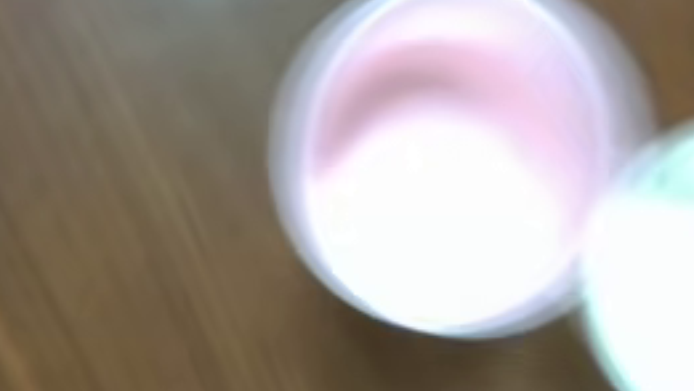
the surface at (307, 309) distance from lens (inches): 11
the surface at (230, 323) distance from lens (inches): 11
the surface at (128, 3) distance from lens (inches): 11
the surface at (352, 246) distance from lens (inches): 11
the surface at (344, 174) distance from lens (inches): 11
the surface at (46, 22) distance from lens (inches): 11
